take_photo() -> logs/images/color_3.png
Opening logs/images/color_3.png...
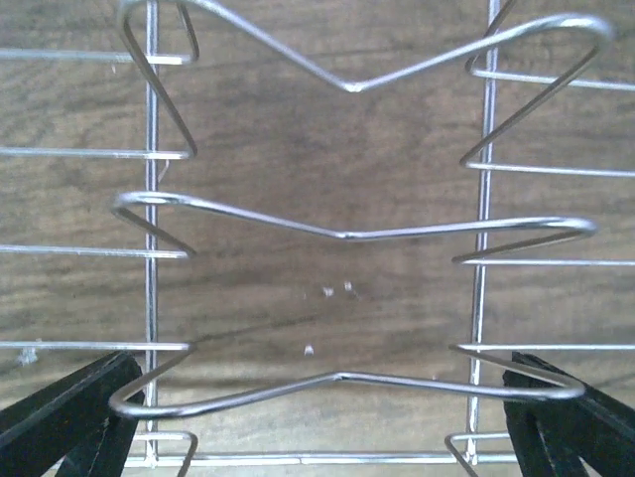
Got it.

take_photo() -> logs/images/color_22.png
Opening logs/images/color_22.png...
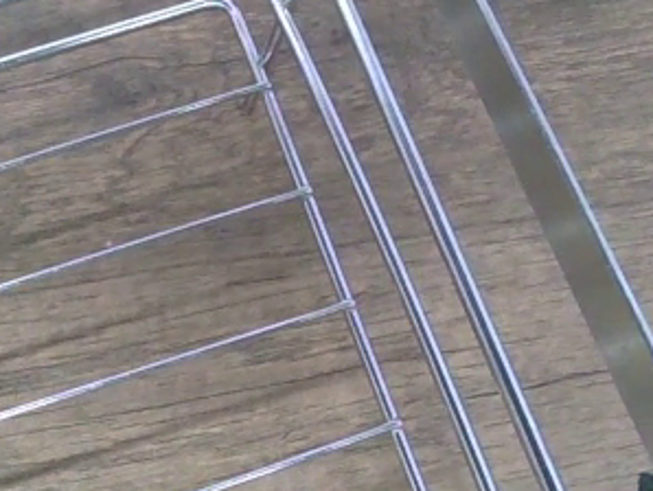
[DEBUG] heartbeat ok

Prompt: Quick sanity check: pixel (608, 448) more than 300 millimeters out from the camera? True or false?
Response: False.

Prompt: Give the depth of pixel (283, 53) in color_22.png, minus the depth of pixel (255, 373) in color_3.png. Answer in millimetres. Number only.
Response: 98

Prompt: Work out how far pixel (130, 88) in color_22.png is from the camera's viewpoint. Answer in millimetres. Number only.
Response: 243

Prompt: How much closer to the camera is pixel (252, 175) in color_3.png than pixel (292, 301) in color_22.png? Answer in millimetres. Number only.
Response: 71

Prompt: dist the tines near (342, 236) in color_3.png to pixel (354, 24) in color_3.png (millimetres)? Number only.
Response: 93

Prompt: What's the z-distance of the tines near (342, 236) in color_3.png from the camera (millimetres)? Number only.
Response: 160

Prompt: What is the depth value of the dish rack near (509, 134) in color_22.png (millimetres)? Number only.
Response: 137

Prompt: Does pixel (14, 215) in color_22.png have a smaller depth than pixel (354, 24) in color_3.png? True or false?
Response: False.

